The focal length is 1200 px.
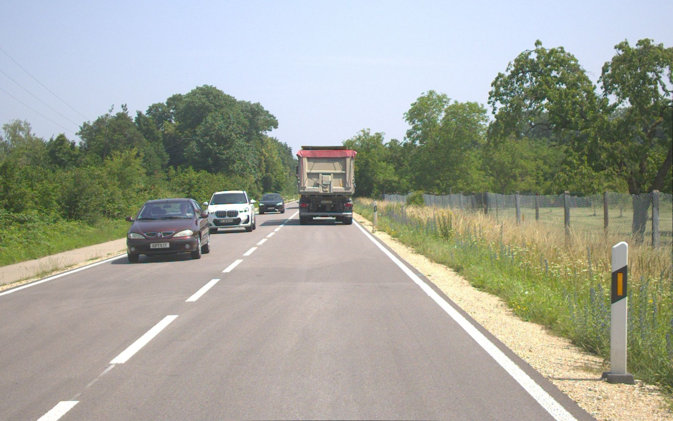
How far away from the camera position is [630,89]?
46873 mm

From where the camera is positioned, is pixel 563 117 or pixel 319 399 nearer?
pixel 319 399

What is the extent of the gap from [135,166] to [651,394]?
172ft

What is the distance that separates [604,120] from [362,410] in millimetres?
34938

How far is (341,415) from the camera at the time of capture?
27.1 ft

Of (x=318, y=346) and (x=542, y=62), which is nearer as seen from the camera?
(x=318, y=346)

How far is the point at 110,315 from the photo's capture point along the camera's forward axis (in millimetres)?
15097

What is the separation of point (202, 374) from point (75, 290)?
34.0 ft

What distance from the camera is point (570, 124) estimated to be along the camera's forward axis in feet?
140

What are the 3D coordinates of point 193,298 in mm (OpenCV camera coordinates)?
(-2005, 1304, 17107)

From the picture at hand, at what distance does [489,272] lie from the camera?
21.8 metres

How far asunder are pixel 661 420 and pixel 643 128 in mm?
36157

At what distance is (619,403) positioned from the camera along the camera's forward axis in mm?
8889

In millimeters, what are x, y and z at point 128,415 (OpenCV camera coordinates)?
(-1401, 1412, 8166)

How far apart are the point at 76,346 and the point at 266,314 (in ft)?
10.5

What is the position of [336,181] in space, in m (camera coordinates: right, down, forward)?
(0.09, -1.11, 53.42)

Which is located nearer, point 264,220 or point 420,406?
point 420,406

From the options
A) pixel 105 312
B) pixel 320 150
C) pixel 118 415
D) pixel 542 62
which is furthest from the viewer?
pixel 320 150

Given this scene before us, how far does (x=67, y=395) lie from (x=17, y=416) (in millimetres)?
900

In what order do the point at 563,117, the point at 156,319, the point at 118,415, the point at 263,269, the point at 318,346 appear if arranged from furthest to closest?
the point at 563,117 > the point at 263,269 > the point at 156,319 > the point at 318,346 > the point at 118,415

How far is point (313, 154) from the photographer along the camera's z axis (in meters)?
53.6

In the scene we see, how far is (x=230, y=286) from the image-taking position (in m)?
19.1

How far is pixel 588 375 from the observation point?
10405mm
